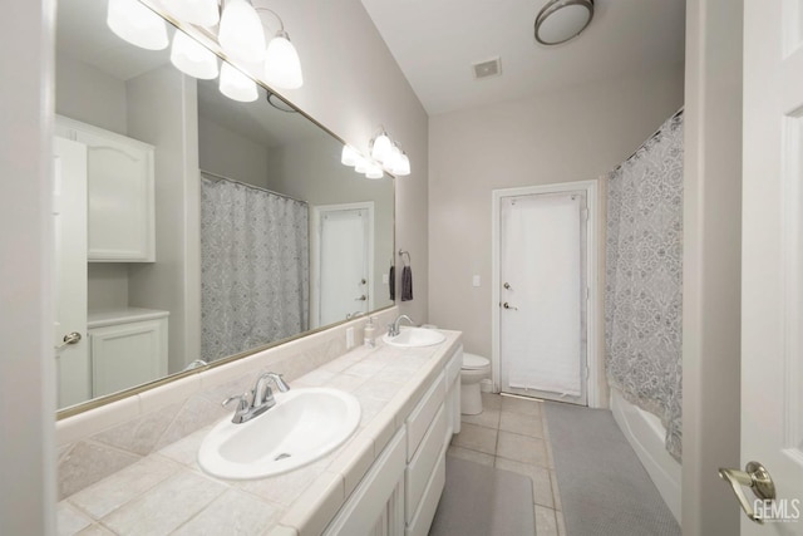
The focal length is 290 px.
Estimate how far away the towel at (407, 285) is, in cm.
227.5
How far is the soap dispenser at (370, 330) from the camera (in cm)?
159.4
